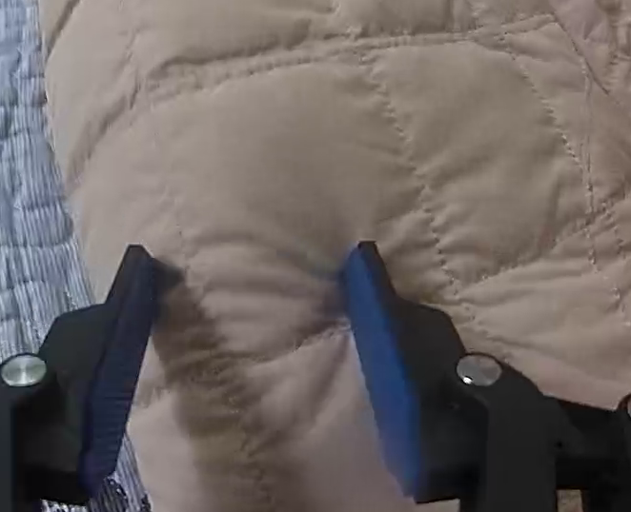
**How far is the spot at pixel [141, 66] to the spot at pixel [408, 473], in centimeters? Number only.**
10.9

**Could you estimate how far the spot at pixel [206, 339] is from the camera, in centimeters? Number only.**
12.0

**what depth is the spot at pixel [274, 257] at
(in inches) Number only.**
4.8

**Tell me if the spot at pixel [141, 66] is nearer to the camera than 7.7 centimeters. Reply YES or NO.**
NO

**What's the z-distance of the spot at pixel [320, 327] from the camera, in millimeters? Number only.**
123

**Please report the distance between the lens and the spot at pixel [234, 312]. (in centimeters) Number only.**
12.1

